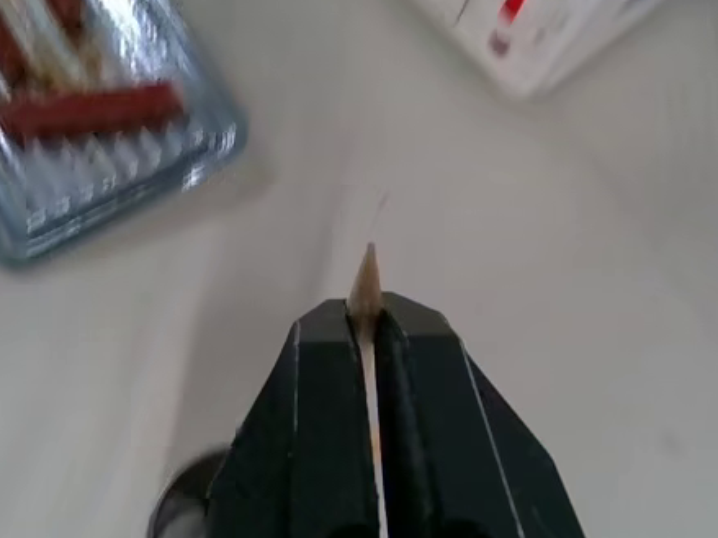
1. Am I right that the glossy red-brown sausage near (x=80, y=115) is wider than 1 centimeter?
yes
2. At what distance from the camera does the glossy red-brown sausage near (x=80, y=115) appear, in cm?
32.0
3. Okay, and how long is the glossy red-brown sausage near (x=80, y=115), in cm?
8.7
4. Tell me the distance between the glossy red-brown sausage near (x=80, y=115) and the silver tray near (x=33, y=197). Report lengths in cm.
4.7
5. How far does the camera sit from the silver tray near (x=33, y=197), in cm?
31.4
